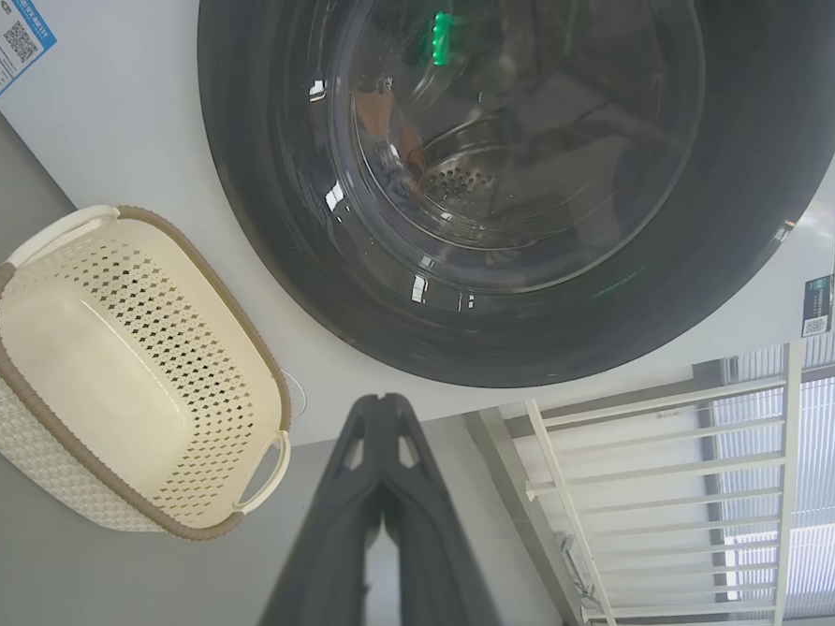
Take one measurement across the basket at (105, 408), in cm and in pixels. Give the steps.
True size ≈ 23.4 cm
Endpoints: (32, 479), (226, 293)
Size in pixels = √((226 − 32)² + (479 − 293)²) = 269 px
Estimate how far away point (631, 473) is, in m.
1.68
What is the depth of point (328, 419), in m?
0.59
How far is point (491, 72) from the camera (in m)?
0.37
